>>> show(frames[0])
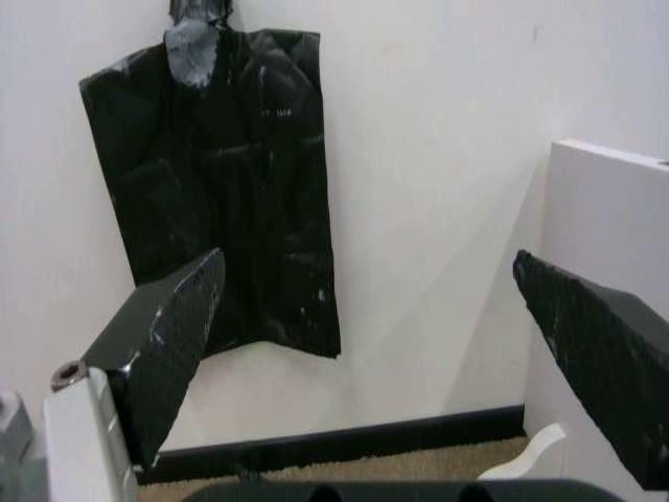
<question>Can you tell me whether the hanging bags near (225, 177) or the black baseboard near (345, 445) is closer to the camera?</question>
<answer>the hanging bags</answer>
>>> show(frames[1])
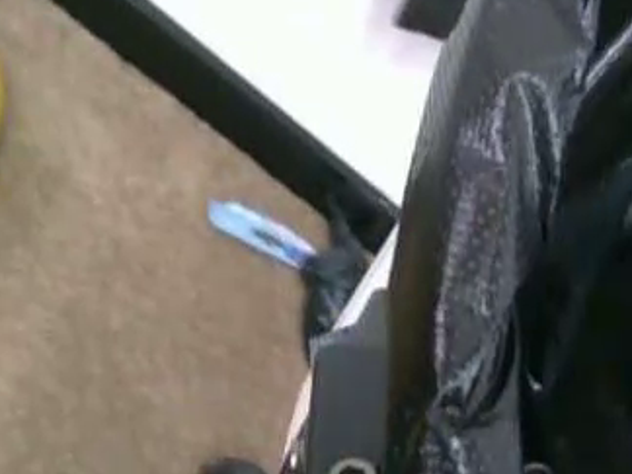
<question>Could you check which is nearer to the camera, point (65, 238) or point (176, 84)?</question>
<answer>point (65, 238)</answer>
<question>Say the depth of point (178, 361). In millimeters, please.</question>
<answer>approximately 477 mm</answer>
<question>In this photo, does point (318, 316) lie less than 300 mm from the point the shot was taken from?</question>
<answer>no</answer>
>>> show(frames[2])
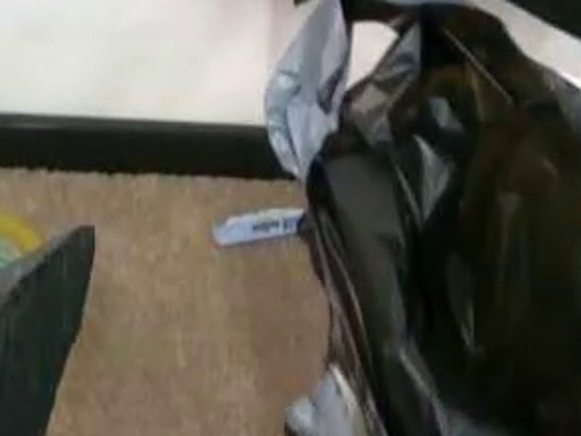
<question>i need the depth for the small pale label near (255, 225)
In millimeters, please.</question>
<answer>approximately 659 mm</answer>
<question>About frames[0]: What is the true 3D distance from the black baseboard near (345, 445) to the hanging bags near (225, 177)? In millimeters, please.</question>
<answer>approximately 428 mm</answer>
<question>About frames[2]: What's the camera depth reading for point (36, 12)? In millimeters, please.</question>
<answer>approximately 528 mm</answer>
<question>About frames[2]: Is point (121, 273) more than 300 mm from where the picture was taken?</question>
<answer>yes</answer>
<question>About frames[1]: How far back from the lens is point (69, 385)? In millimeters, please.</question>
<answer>approximately 429 mm</answer>
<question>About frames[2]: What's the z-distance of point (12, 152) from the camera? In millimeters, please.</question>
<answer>approximately 604 mm</answer>
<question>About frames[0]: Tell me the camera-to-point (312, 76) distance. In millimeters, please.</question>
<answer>approximately 431 mm</answer>
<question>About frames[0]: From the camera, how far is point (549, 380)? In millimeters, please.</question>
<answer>approximately 556 mm</answer>
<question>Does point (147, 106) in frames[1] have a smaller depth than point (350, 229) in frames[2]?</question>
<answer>no</answer>
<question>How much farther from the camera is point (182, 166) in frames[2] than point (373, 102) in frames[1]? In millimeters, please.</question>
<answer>138 mm</answer>
